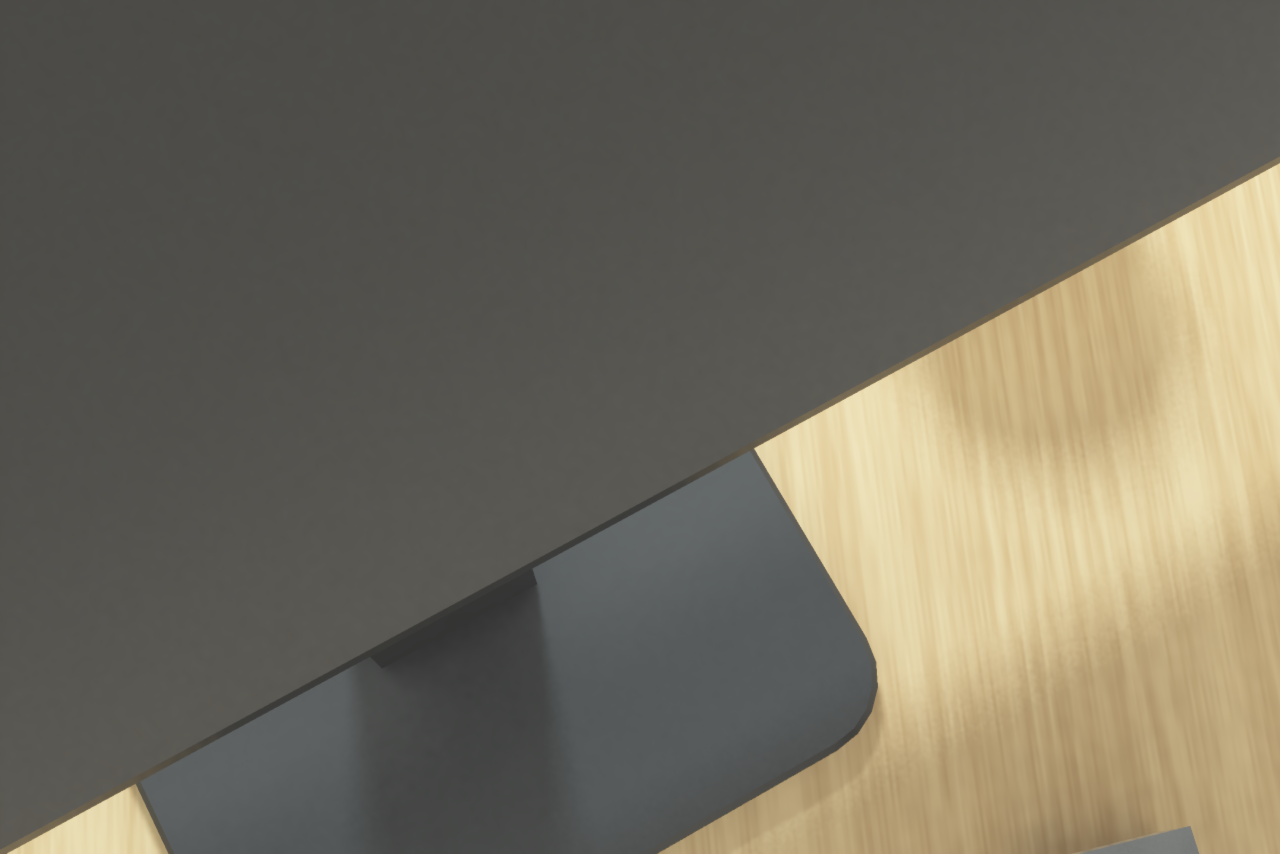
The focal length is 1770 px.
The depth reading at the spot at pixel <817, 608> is 55.8 centimetres.
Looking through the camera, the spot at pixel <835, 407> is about 58.7 centimetres away.
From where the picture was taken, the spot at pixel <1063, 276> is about 50.7 centimetres away.
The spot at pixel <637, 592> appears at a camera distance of 56.0 centimetres.
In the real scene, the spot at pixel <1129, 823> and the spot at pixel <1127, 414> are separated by 13.2 centimetres, point to point.
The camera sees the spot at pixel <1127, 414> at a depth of 58.6 centimetres.
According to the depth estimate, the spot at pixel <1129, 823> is 55.0 centimetres from the camera.
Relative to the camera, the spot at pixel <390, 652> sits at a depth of 53.9 centimetres.
